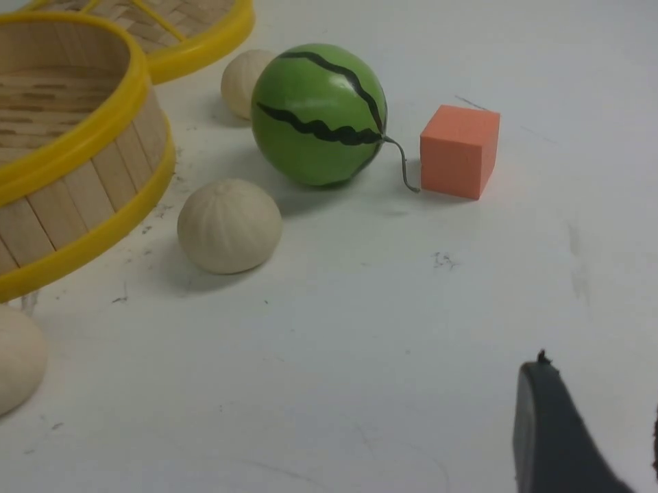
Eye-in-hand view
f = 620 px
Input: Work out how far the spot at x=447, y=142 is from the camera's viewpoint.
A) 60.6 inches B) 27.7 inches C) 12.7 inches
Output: C) 12.7 inches
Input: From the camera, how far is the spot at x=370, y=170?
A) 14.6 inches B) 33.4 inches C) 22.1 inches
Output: A) 14.6 inches
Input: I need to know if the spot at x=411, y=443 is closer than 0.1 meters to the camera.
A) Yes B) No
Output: B) No
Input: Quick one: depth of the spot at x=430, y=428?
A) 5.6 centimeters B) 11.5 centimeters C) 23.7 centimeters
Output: C) 23.7 centimeters
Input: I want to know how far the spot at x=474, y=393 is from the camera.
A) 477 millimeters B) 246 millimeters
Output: B) 246 millimeters
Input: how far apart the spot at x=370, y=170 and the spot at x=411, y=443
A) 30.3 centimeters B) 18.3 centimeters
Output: B) 18.3 centimeters
